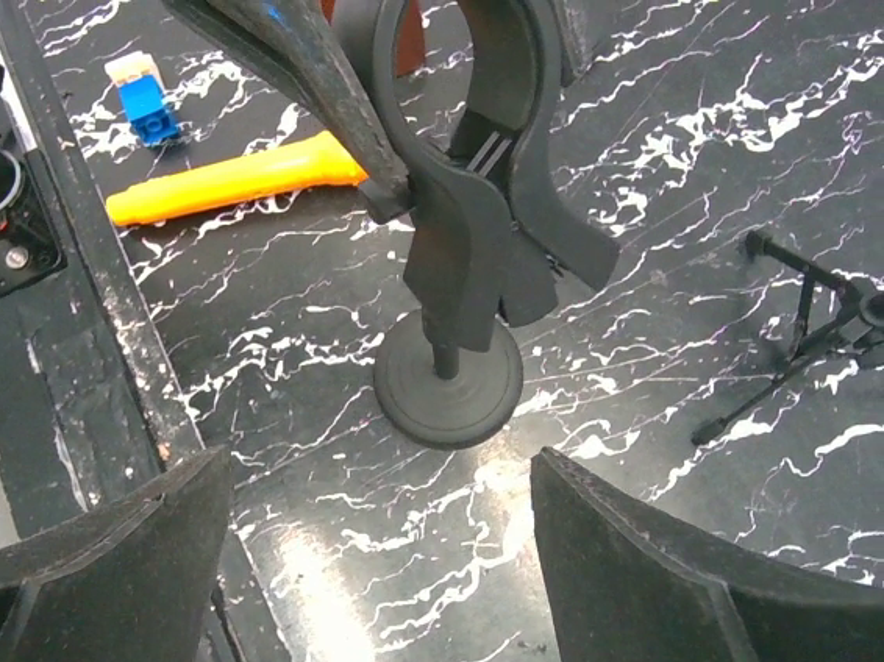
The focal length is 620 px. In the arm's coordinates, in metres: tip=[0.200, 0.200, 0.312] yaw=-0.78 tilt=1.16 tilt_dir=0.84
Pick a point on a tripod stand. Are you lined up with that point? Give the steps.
Tripod stand: pixel (855, 334)
Going straight down, the gripper lands at: (422, 529)
Offset right in the image ≈ 0.254 m
Offset up in the image ≈ 0.103 m
Image right, in the arm's axes = (cos(yaw), sin(yaw)) = (cos(-0.78), sin(-0.78)) = (0.711, -0.703)
Image up, in the arm's axes = (-sin(yaw), cos(yaw)) = (0.703, 0.711)
Move = offset right * image right + offset up * image up = 0.254 * (0.711, -0.703) + 0.103 * (0.703, 0.711) = (0.253, -0.105) m
New position = tip + move = (0.200, 0.200) + (0.253, -0.105) = (0.453, 0.095) m
Length of the move = sqrt(0.253^2 + (-0.105)^2) = 0.274 m
Lined up (within 0.02 m)? 0.274 >= 0.02, so no
